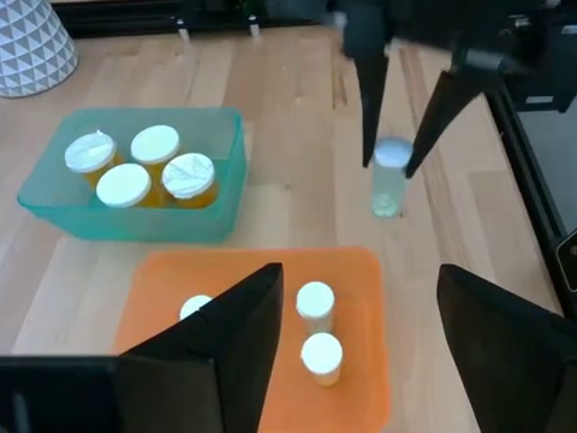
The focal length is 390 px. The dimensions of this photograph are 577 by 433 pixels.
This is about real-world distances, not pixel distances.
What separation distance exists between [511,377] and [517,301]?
16 mm

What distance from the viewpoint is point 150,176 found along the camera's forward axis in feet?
1.213

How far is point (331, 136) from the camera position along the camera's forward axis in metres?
0.456

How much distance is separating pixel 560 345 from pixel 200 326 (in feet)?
0.202

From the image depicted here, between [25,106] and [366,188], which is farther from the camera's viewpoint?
[25,106]

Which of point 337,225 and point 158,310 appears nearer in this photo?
point 158,310

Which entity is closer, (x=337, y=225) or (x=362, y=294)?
(x=362, y=294)

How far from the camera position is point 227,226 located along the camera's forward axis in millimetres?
382

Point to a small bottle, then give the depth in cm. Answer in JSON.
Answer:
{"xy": [390, 178], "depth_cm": 28.3}

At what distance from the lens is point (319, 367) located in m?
0.249

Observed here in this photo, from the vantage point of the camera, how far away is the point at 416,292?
0.334 metres

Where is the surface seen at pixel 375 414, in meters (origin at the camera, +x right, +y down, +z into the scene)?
(0.066, 0.149, 0.285)

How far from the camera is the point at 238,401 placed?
73mm

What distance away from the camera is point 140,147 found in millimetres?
379

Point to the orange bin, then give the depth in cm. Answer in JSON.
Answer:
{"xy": [165, 289], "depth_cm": 33.9}

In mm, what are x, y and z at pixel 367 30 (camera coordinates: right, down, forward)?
(45, -105, 217)

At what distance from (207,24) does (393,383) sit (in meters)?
0.546

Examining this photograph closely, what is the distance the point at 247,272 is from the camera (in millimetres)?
326

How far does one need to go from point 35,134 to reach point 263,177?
0.308m
